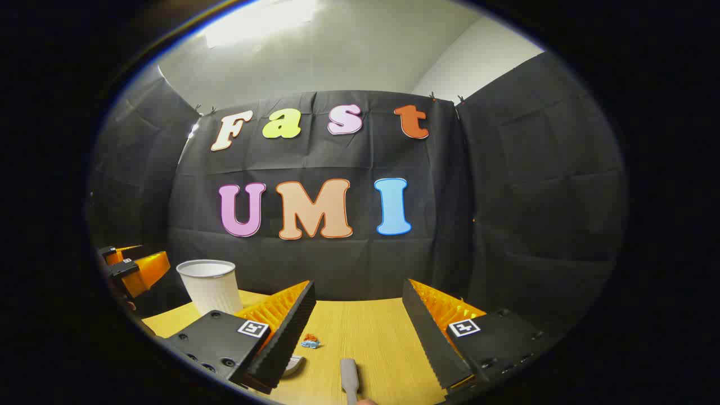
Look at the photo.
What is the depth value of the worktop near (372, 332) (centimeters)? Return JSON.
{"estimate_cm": 46.7}
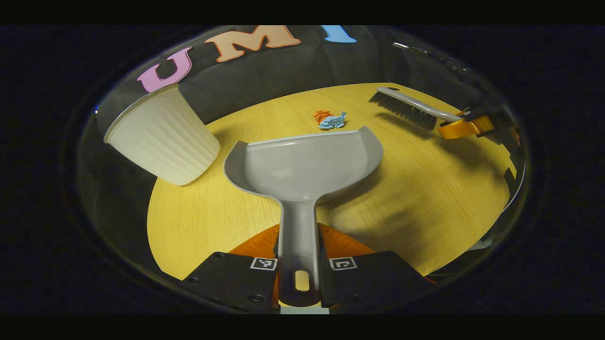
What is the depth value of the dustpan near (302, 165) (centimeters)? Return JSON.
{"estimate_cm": 21.8}
